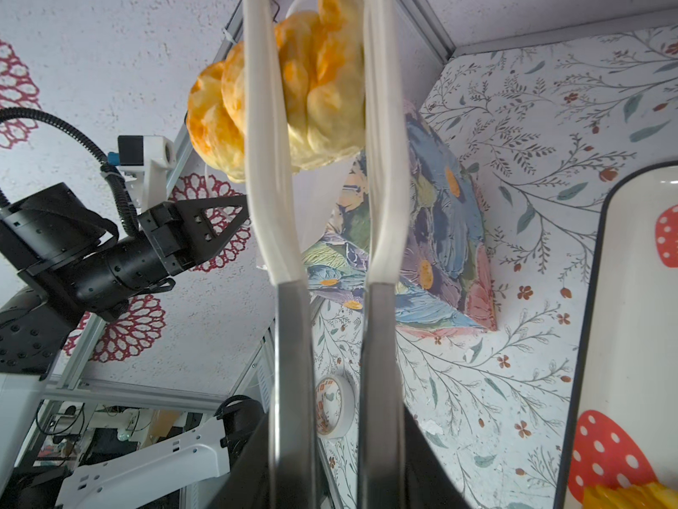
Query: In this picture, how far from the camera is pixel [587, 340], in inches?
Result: About 10.5 inches
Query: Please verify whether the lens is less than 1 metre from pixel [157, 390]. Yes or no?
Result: Yes
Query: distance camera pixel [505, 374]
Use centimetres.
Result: About 32.4 centimetres
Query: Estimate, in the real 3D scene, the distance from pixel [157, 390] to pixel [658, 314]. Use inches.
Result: About 36.1 inches
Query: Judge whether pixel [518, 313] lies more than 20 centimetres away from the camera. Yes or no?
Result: Yes
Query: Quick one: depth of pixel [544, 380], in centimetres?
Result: About 29.5 centimetres
